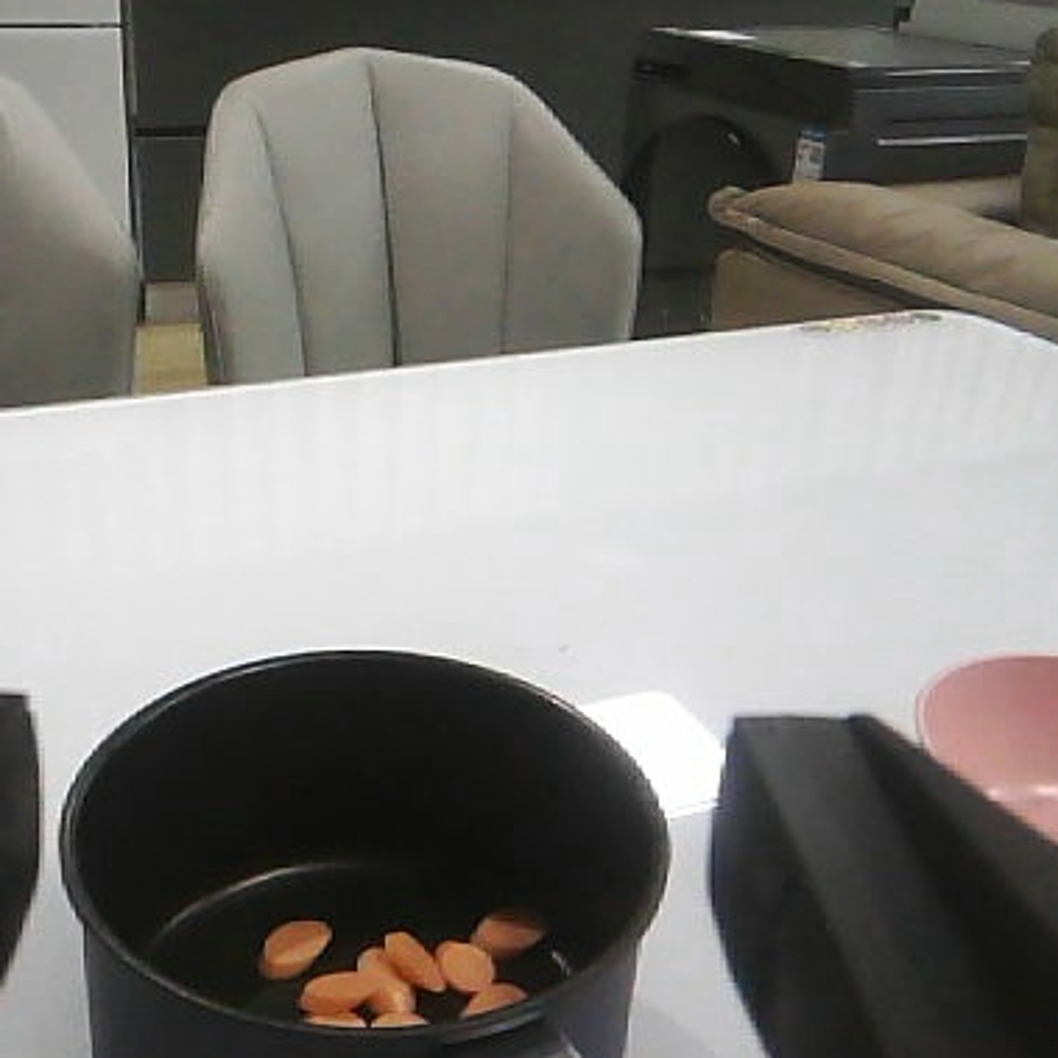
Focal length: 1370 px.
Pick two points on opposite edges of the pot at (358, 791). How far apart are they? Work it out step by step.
Physical size: about 14.9 cm
Edge pixels: (89, 997), (656, 903)
Size in pixels = sqrt((656 - 89)^2 + (997 - 903)^2) = 575 px
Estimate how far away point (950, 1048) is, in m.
0.078
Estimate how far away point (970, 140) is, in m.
1.888
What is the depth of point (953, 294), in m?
1.563
